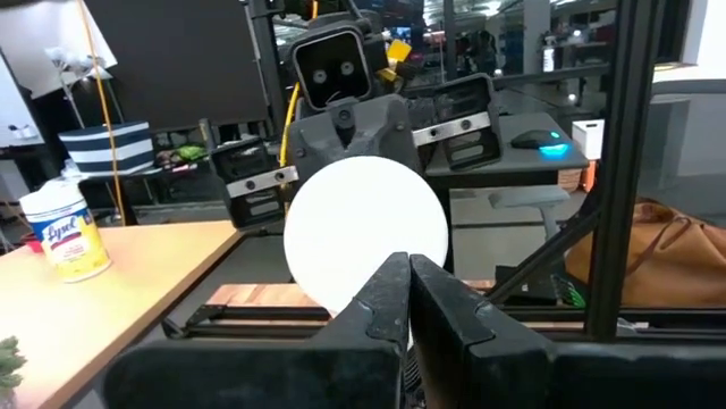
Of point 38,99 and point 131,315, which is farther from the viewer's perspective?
point 38,99

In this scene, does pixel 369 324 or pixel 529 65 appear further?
pixel 529 65

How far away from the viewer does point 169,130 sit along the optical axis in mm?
3321

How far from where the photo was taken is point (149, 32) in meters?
3.04

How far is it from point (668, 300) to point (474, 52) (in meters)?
3.06

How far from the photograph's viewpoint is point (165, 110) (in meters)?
3.27

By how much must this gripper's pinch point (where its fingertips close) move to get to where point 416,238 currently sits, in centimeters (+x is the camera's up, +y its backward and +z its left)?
(0.8, -2.0, -0.8)

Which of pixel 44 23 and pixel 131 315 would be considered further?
pixel 44 23

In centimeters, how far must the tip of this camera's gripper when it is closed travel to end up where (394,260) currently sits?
1.2

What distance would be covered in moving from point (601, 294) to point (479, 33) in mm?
3430

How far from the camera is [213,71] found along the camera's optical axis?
3123 mm

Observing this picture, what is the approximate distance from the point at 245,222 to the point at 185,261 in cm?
74.8

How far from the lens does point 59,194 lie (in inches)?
32.17

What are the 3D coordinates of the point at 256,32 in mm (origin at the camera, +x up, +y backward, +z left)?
(443, -922, 277)

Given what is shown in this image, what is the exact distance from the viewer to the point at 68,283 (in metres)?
0.85

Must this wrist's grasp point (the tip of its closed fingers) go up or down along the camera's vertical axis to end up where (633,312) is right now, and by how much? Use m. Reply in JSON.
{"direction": "down", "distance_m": 0.156}

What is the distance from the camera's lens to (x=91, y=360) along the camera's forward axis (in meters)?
0.58

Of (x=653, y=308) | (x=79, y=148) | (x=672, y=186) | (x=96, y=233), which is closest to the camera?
(x=653, y=308)

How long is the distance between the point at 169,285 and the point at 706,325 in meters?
0.98

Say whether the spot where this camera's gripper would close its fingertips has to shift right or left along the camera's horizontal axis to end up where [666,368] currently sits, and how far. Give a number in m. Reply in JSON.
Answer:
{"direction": "right", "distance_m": 0.018}

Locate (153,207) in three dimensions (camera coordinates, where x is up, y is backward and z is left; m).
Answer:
(0.007, -3.478, 2.029)

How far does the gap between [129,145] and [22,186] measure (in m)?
2.22

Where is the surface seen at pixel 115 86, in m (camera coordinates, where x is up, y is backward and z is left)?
(1.077, -3.234, 2.238)

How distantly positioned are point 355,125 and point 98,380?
669mm

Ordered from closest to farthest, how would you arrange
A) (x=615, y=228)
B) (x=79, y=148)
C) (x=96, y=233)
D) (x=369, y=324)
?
(x=369, y=324) → (x=615, y=228) → (x=96, y=233) → (x=79, y=148)

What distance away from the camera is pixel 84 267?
2.798 ft

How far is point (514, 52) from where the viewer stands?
341.4cm
